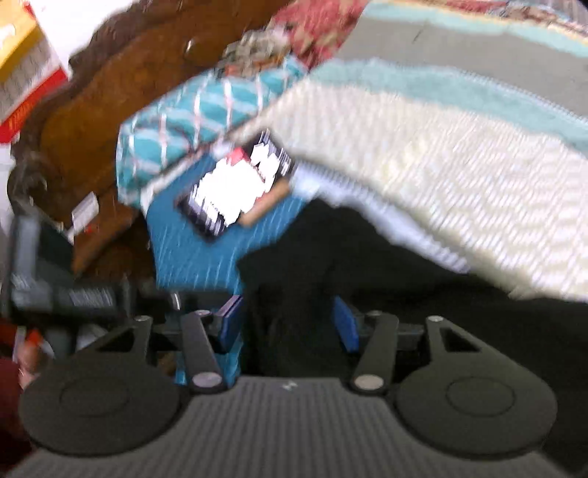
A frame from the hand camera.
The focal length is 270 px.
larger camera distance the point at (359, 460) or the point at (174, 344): The point at (174, 344).
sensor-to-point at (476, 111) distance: 34.4 centimetres.
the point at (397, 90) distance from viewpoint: 46.5 centimetres.
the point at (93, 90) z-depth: 69.3 centimetres.
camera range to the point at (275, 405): 4.7 centimetres.
